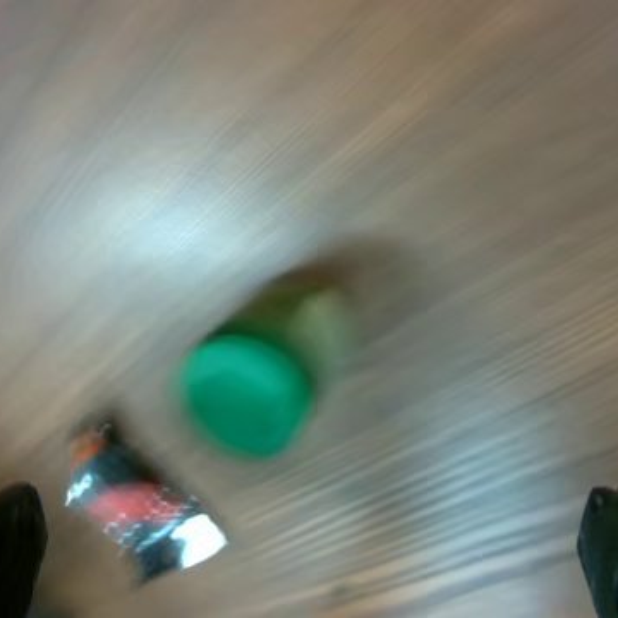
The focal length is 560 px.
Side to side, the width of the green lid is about 59 mm.
